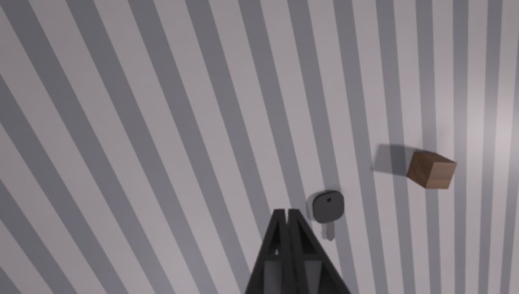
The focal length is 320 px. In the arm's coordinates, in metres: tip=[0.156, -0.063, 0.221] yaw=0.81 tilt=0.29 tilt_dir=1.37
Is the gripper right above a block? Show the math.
Block: at (431, 170)
Where the gripper would land: (227, 124)
Offset right in the image ≈ 0.155 m
Offset up in the image ≈ -0.043 m
Image right, in the arm's axes = (cos(yaw), sin(yaw)) = (cos(0.81), sin(0.81)) = (0.689, 0.724)
Image up, in the arm's axes = (-sin(yaw), cos(yaw)) = (-0.724, 0.689)
Move = offset right × image right + offset up × image up = 0.155 × (0.689, 0.724) + (-0.043) × (-0.724, 0.689) = (0.138, 0.083) m
New position = tip + move = (0.156, -0.063) + (0.138, 0.083) = (0.294, 0.020) m
Distance to move = √(0.138² + 0.083²) = 0.161 m
Lined up (within 0.02 m)? 0.161 ≥ 0.02, so no
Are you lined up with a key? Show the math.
Key: at (328, 210)
Where the gripper would land: (227, 124)
Offset right in the image ≈ 0.080 m
Offset up in the image ≈ -0.078 m
Image right, in the arm's axes = (cos(yaw), sin(yaw)) = (cos(0.81), sin(0.81)) = (0.689, 0.724)
Image up, in the arm's axes = (-sin(yaw), cos(yaw)) = (-0.724, 0.689)
Move = offset right × image right + offset up × image up = 0.080 × (0.689, 0.724) + (-0.078) × (-0.724, 0.689) = (0.112, 0.004) m
New position = tip + move = (0.156, -0.063) + (0.112, 0.004) = (0.268, -0.059) m
Distance to move = √(0.112² + 0.004²) = 0.112 m
Lined up (within 0.02 m)? 0.112 ≥ 0.02, so no
